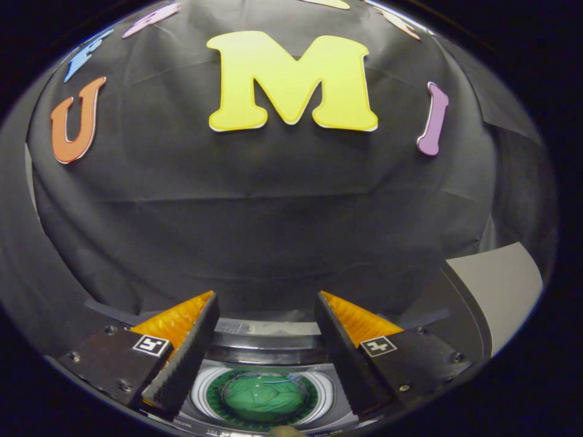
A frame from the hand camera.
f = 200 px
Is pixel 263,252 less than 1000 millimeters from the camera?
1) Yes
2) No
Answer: 1)
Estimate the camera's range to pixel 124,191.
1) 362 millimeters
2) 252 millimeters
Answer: 1)
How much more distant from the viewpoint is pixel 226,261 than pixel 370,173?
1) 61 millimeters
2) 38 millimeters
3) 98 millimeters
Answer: 3)
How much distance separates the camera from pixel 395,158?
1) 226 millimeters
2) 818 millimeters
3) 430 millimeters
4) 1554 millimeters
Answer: 3)
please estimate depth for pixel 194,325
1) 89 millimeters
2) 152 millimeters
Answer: 1)
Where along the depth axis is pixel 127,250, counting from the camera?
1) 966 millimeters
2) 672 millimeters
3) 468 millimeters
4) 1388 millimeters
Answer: 3)
